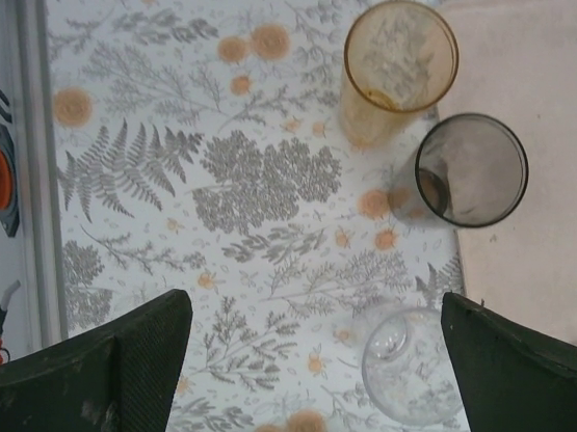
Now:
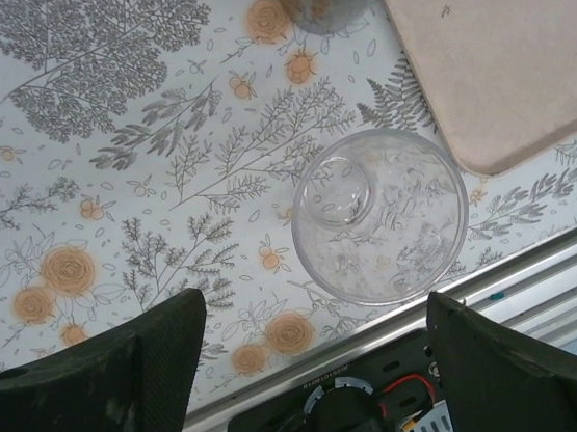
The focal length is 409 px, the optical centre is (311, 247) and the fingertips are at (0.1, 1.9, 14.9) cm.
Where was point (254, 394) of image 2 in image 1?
out of view
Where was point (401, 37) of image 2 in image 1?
[459, 244]
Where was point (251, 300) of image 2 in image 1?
[288, 390]
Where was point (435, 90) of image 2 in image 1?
[472, 287]
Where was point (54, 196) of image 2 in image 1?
[186, 262]
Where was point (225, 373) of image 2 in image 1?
out of view
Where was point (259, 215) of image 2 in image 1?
[320, 328]
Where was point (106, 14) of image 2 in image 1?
[275, 166]
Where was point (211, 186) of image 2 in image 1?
[295, 295]
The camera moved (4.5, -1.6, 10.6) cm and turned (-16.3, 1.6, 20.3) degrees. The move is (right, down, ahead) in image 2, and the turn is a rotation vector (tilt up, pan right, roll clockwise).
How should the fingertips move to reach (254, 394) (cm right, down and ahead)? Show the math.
Same point in image 1: out of view, so can't triangulate
Depth ~ 35.8 cm
Right of the camera = (x - centre x) * depth / focal length = (254 - 311) * 35.8 / 409 = -5.0 cm
Down from the camera = (y - centre y) * depth / focal length = (394 - 247) * 35.8 / 409 = 12.9 cm
From the fingertips = (right, down, depth) - fingertips = (-5.0, 12.9, 35.8) - (0.1, 1.9, 14.9) = (-5.1, 11.0, 20.9) cm
Between the fingers? no
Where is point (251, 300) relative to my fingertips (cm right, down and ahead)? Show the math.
Same point in image 1: (288, 390)
Lens distortion: small
Without the rotation = (288, 390) rotated by (16.3, -1.6, -20.3) degrees = (307, 272)
Shift in x = 307 - 251 = 56 px
Pixels from centre = 307 - 311 = -4 px
Depth = (focal length * move right - pixels from centre * move ahead) / shift = (409 * 4.5 - (-4) * 10.6) / 56 = (1840.5 - (-42.4)) / 56 = 1882.9 / 56 = 33.6 cm
Right of the camera = (x - centre x) * depth / focal length = (251 - 311) * 33.6 / 409 = -4.9 cm
Down from the camera = (y - centre y) * depth / focal length = (300 - 247) * 33.6 / 409 = 4.4 cm
From the fingertips = (right, down, depth) - fingertips = (-4.9, 4.4, 33.6) - (0.1, 1.9, 14.9) = (-5.0, 2.5, 18.7) cm
Between the fingers? no
